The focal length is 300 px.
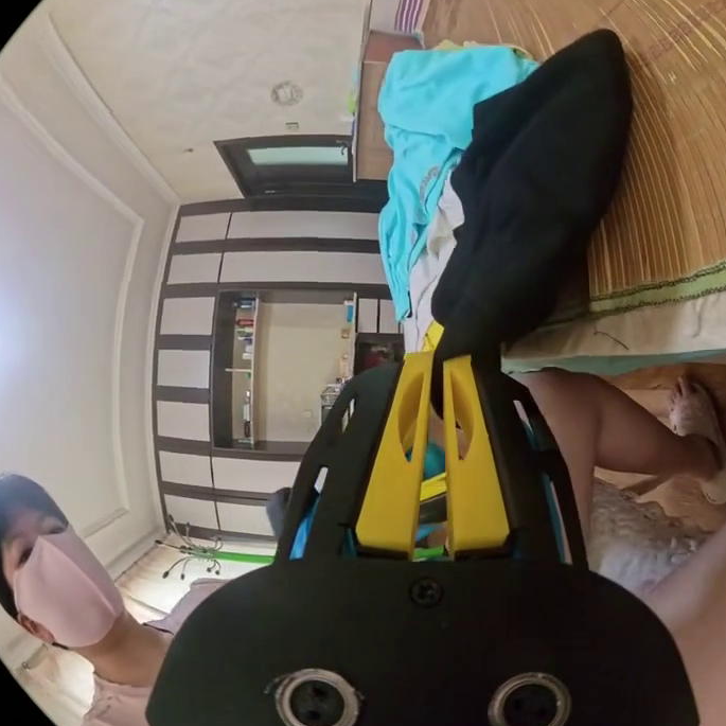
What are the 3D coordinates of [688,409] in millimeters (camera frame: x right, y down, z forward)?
(753, 120, 411)

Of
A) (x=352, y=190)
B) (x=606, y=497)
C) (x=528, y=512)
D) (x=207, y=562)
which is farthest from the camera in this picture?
(x=352, y=190)

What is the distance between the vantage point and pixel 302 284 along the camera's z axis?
3361 millimetres

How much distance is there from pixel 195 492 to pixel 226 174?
12.085ft

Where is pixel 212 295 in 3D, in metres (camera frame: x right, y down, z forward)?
(-1.821, -0.782, 3.328)

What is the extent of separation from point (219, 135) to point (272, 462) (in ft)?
11.252

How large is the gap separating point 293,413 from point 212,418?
974 mm

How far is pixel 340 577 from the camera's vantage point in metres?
0.049

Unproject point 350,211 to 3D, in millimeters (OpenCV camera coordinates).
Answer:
(-210, -1822, 3359)

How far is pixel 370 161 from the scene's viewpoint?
6.998 feet

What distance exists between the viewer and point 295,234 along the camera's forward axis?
335.8 cm

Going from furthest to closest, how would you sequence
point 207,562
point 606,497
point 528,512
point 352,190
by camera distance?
point 352,190
point 207,562
point 606,497
point 528,512

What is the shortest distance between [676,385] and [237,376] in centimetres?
392.5

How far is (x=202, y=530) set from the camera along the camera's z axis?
319.1 cm

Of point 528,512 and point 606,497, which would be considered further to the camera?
point 606,497

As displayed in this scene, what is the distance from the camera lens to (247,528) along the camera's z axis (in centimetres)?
319.8

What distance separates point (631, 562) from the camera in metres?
0.194

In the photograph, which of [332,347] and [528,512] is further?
[332,347]

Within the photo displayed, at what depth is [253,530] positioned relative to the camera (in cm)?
319.7

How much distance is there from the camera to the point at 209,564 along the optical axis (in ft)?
5.412

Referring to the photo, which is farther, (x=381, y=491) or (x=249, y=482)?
(x=249, y=482)

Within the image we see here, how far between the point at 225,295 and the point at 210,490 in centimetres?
229.7

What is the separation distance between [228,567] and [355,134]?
3.193 m
